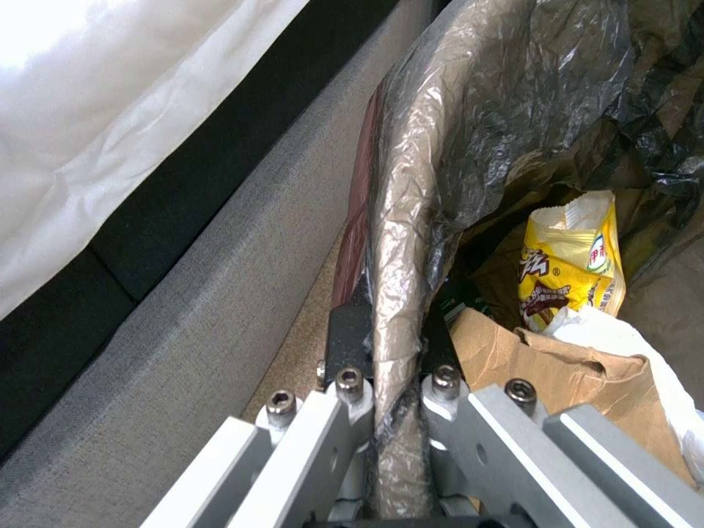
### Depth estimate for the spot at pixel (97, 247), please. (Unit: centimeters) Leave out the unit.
27.9

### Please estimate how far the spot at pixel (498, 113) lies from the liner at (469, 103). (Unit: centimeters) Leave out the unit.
1.9

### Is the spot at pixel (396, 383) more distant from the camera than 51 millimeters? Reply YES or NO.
YES.

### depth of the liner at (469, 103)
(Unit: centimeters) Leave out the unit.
11.2

